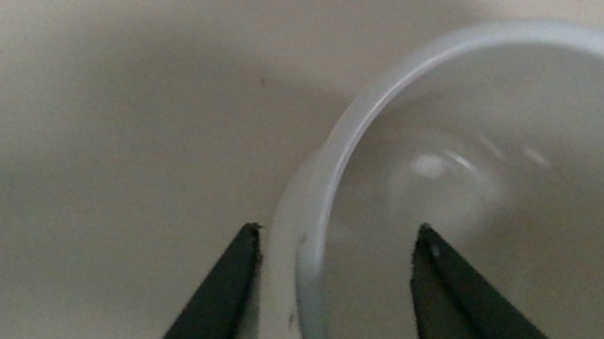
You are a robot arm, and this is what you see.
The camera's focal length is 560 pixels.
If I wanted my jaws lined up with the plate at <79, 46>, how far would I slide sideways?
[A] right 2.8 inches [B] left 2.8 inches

[B] left 2.8 inches

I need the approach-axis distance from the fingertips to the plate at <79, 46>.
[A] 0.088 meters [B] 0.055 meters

[A] 0.088 meters

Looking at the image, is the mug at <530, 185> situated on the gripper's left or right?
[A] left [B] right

[B] right

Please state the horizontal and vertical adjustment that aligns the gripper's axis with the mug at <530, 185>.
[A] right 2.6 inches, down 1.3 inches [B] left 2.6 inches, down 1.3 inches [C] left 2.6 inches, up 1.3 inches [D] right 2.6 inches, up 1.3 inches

[A] right 2.6 inches, down 1.3 inches

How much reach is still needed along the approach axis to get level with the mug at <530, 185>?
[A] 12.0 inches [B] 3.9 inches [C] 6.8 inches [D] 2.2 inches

[D] 2.2 inches

